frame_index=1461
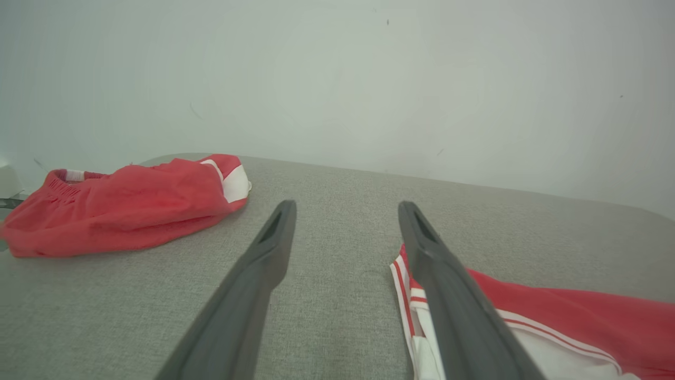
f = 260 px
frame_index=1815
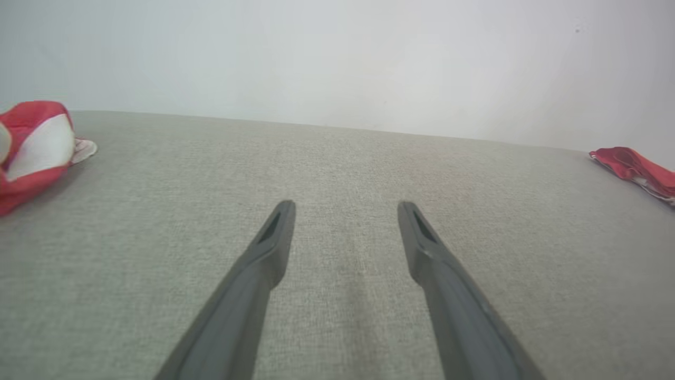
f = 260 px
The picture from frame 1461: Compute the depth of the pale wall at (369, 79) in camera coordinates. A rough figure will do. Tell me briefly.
It's about 537mm away.

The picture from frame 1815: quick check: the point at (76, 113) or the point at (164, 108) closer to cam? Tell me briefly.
The point at (76, 113), it seems.

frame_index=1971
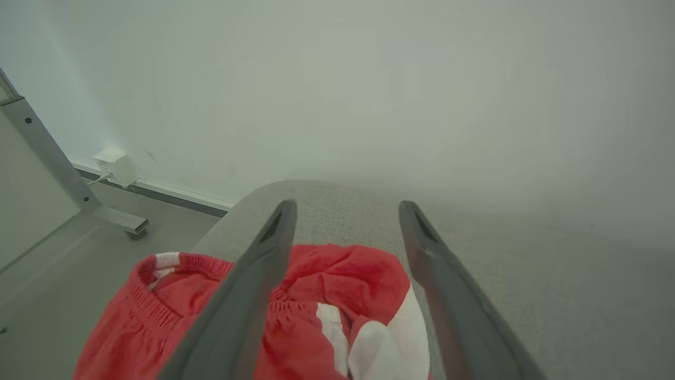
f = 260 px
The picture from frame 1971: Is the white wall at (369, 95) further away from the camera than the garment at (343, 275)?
Yes

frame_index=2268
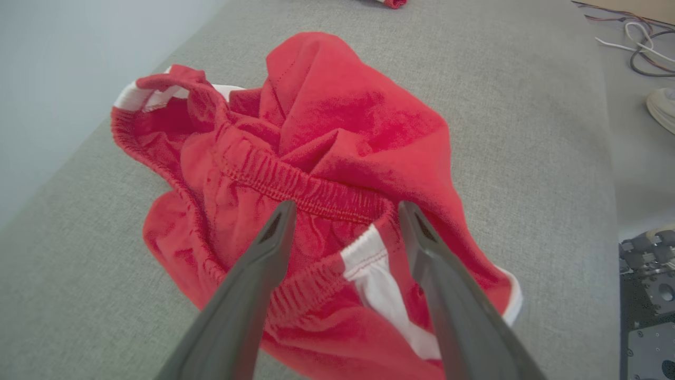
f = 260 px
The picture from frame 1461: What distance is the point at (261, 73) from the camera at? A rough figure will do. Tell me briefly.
About 534mm.

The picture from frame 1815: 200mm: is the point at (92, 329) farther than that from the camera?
No

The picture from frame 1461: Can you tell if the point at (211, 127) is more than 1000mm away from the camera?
No

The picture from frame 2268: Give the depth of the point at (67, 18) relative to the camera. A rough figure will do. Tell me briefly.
Close to 295mm.

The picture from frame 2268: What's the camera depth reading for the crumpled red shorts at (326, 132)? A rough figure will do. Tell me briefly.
126mm.

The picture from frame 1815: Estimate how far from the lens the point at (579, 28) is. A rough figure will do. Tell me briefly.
Close to 495mm.

